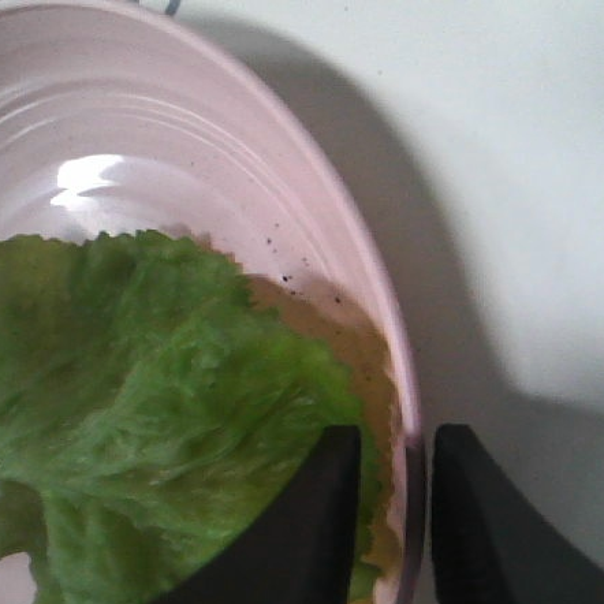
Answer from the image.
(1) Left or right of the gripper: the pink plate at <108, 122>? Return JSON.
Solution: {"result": "left"}
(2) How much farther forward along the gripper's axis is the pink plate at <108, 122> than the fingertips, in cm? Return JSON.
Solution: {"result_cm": 7.5}
